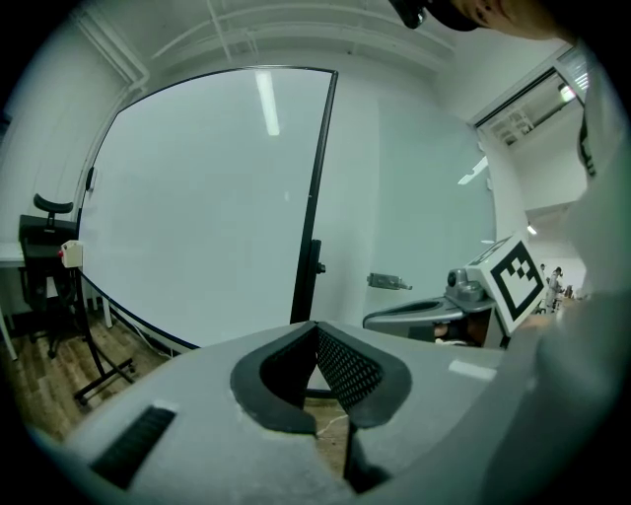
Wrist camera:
**Question:** So how far away from us is the surface at (322, 299) in this picture? No need to be exact.
**Answer:** Roughly 81cm.

**Question:** how far away is the whiteboard seen at (197, 198) from the surface at (210, 217)
No need to be exact.
**Answer:** Estimated: 6cm.

**Question:** From the camera, how far is the whiteboard seen at (197, 198)? No need to be exact.
**Answer:** About 28cm from the camera.

